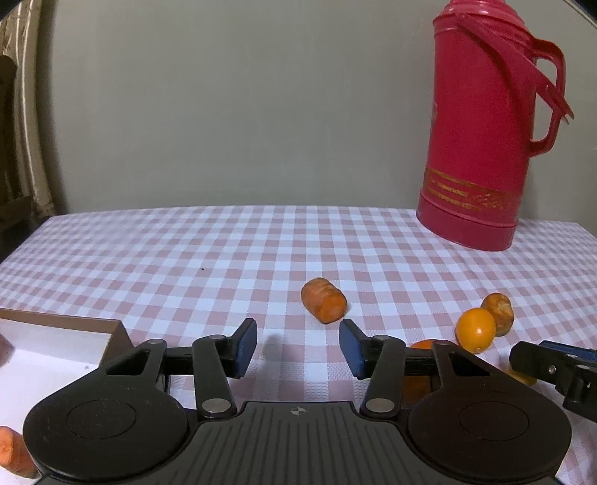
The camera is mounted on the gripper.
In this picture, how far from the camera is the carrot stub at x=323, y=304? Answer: 193 mm
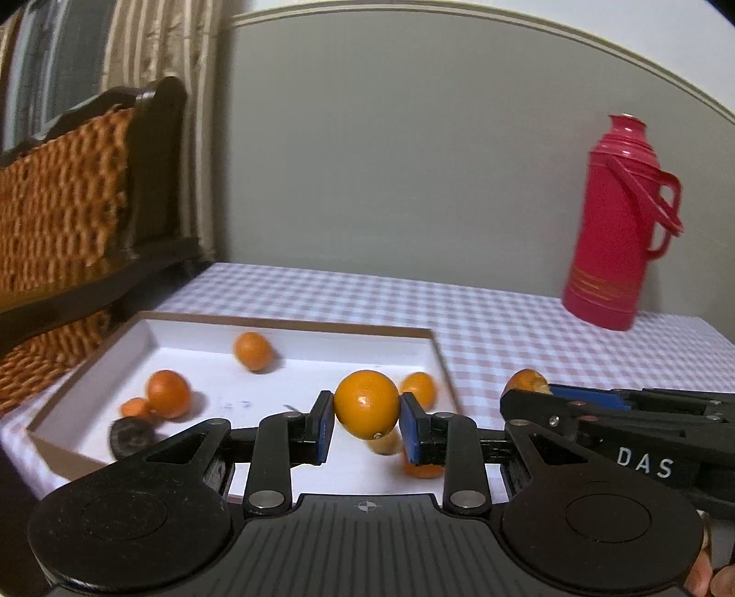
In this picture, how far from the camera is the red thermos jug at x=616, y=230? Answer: 426 mm
